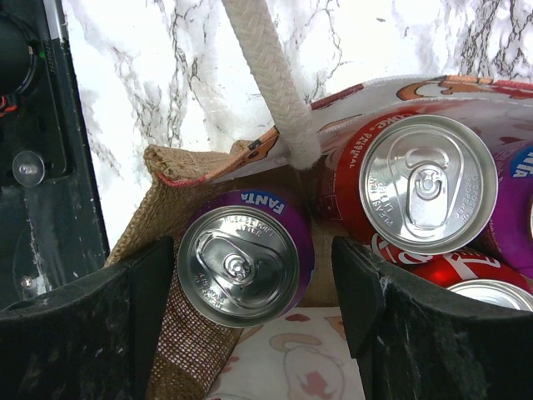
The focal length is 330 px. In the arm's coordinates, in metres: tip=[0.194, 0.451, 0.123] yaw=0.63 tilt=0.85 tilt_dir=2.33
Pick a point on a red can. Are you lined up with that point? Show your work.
Red can: at (425, 187)
Where the gripper would land if lowered straight down: (253, 241)
Gap right in the picture ≈ 0.068 m
Gap up in the picture ≈ 0.024 m
Picture right, in the arm's axes = (cos(yaw), sin(yaw)) = (cos(0.63), sin(0.63)) = (0.808, 0.589)
Picture up, in the arm's axes = (-sin(yaw), cos(yaw)) = (-0.589, 0.808)
Move = gap right × picture right + gap up × picture up = 0.068 × (0.808, 0.589) + 0.024 × (-0.589, 0.808) = (0.041, 0.059) m
Target = tip + move = (0.194, 0.451) + (0.041, 0.059) = (0.235, 0.510) m
Length of the move = √(0.041² + 0.059²) = 0.072 m
Lined up (within 0.02 m)? 0.072 ≥ 0.02, so no
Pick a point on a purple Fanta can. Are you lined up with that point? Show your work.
Purple Fanta can: at (241, 262)
Where the gripper would land if lowered straight down: (253, 241)
Gap right in the picture ≈ -0.003 m
Gap up in the picture ≈ -0.007 m
Picture right, in the arm's axes = (cos(yaw), sin(yaw)) = (cos(0.63), sin(0.63)) = (0.808, 0.589)
Picture up, in the arm's axes = (-sin(yaw), cos(yaw)) = (-0.589, 0.808)
Move = gap right × picture right + gap up × picture up = -0.003 × (0.808, 0.589) + (-0.007) × (-0.589, 0.808) = (0.002, -0.007) m
Target = tip + move = (0.194, 0.451) + (0.002, -0.007) = (0.196, 0.444) m
Length of the move = √(0.002² + (-0.007)²) = 0.007 m
Lined up (within 0.02 m)? 0.007 < 0.02, so yes
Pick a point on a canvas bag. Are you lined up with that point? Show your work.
Canvas bag: at (179, 342)
Where the gripper would land if lowered straight down: (253, 241)
Gap right in the picture ≈ -0.035 m
Gap up in the picture ≈ -0.048 m
Picture right, in the arm's axes = (cos(yaw), sin(yaw)) = (cos(0.63), sin(0.63)) = (0.808, 0.589)
Picture up, in the arm's axes = (-sin(yaw), cos(yaw)) = (-0.589, 0.808)
Move = gap right × picture right + gap up × picture up = -0.035 × (0.808, 0.589) + (-0.048) × (-0.589, 0.808) = (0.000, -0.059) m
Target = tip + move = (0.194, 0.451) + (0.000, -0.059) = (0.194, 0.392) m
Length of the move = √(0.000² + (-0.059)²) = 0.059 m
Lined up (within 0.02 m)? 0.059 ≥ 0.02, so no
